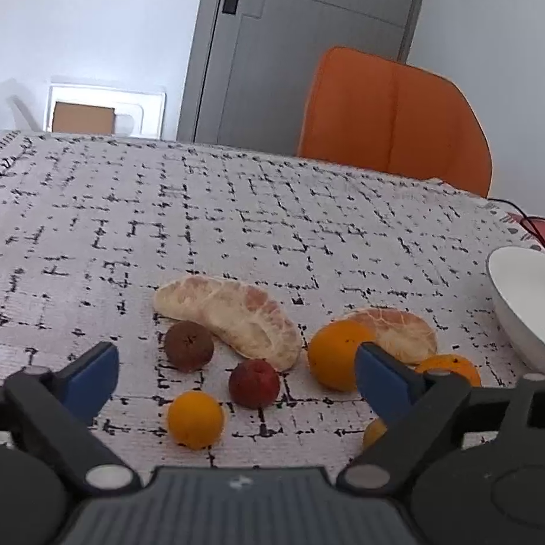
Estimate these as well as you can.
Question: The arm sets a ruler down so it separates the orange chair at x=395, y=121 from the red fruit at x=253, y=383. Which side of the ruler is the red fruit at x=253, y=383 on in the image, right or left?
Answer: left

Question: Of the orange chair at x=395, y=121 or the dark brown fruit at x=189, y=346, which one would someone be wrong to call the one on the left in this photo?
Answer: the orange chair

